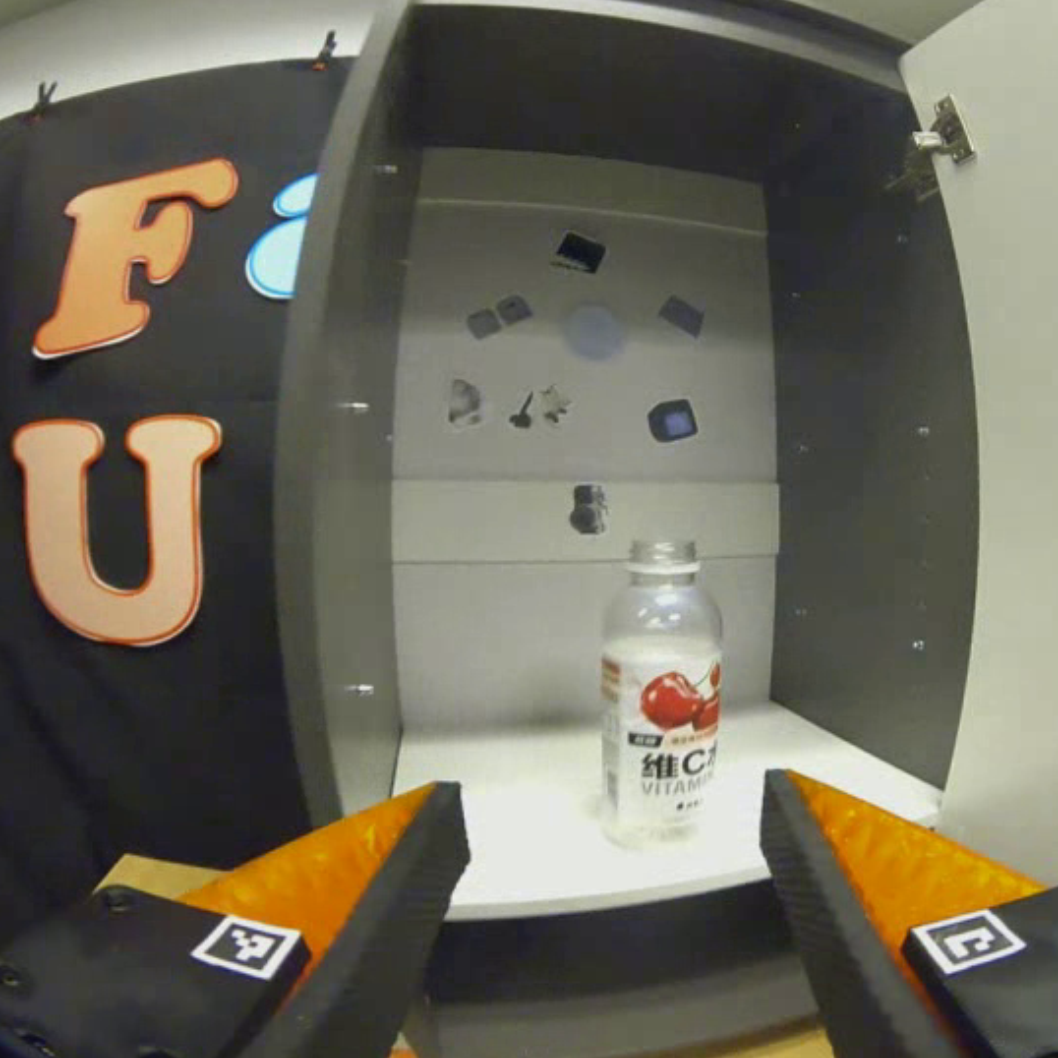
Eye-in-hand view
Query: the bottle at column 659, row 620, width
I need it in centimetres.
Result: 6.1cm.
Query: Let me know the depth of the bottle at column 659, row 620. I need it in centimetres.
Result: 32.0cm.
